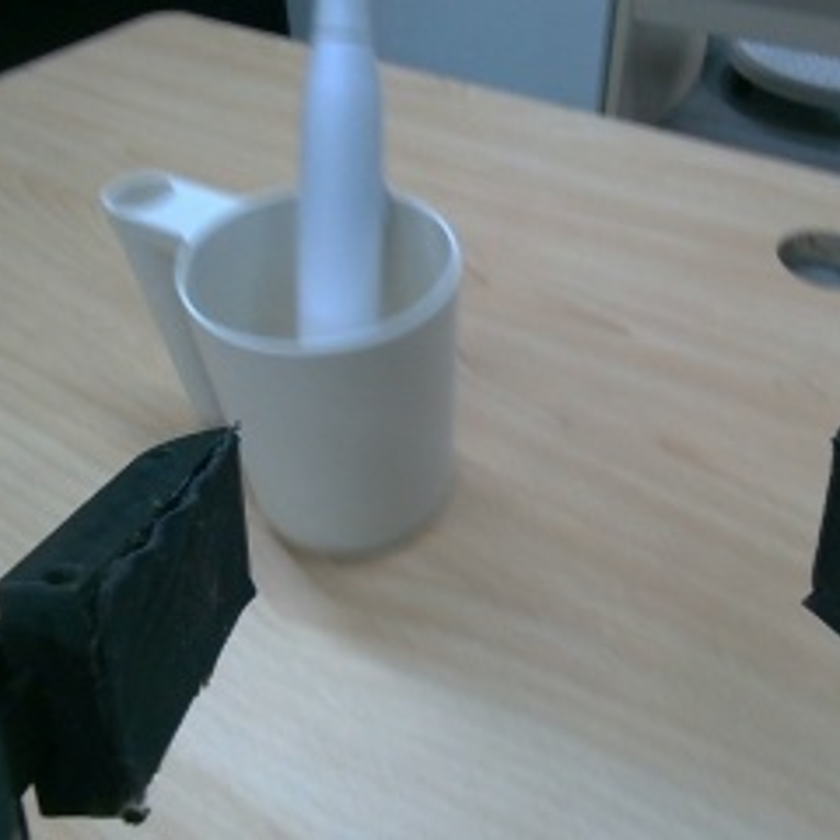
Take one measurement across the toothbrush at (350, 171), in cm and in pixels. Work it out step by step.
True size ≈ 2.1 cm
Edges: (302, 171), (379, 171)
Apparent size = 379 - 302 = 77 px
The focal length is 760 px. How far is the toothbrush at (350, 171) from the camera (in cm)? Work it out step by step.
Distance from the camera = focal length · true size / apparent size = 760 · 2.1 / 77 = 20.7 cm
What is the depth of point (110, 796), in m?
0.067
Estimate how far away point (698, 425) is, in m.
0.296
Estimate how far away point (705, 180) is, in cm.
42.5
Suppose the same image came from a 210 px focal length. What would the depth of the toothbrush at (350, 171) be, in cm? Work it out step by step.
Distance from the camera = focal length · true size / apparent size = 210 · 2.1 / 77 = 5.7 cm
